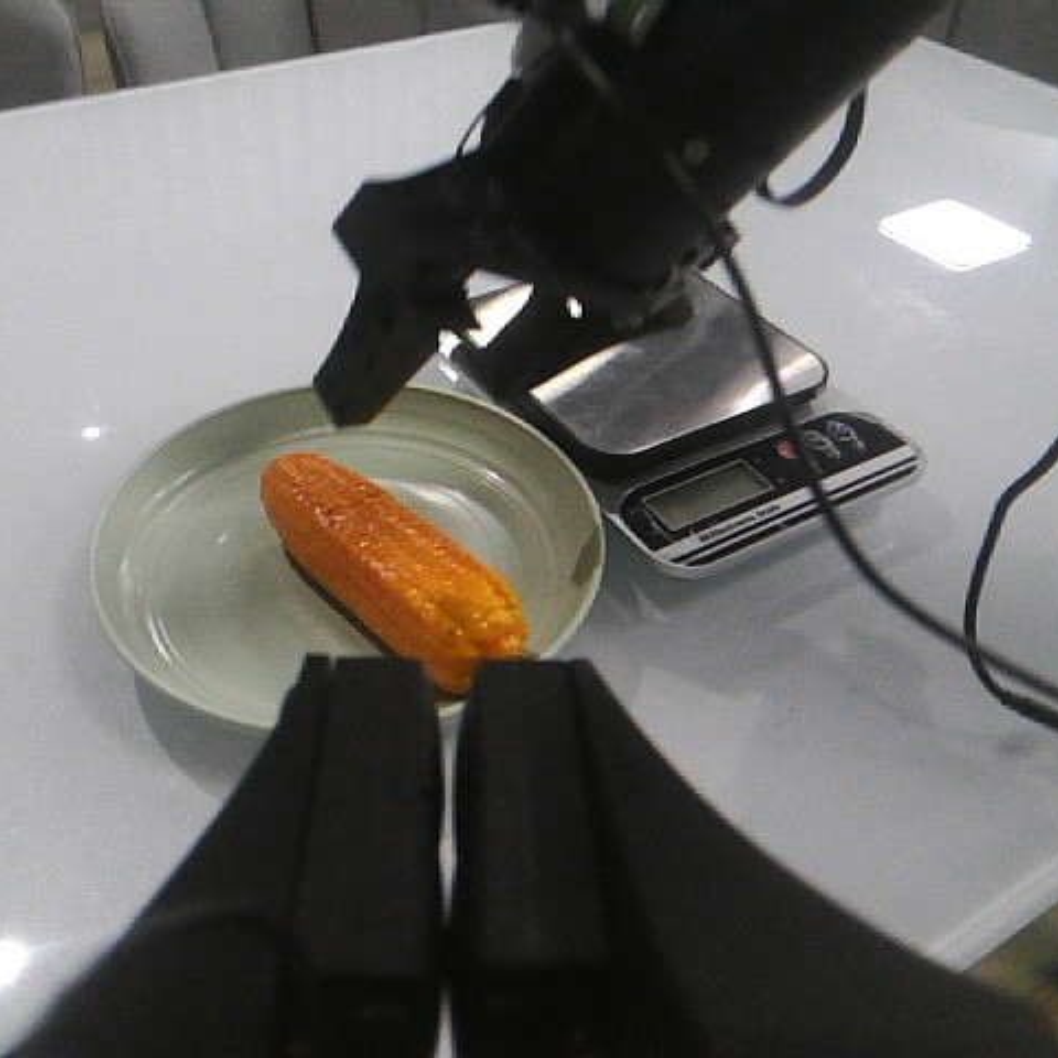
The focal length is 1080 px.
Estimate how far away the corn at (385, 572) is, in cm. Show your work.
True size ≈ 4.5 cm
Edges: (352, 618), (426, 519)
Size in pixels = √((426 - 352)² + (618 - 519)²) = 124 px
Distance = focal length · true size / size in pixels = 1080 · 4.5 / 124 = 39.2 cm
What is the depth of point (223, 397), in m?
0.543
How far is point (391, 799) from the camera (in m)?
0.089
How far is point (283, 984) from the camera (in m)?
0.069
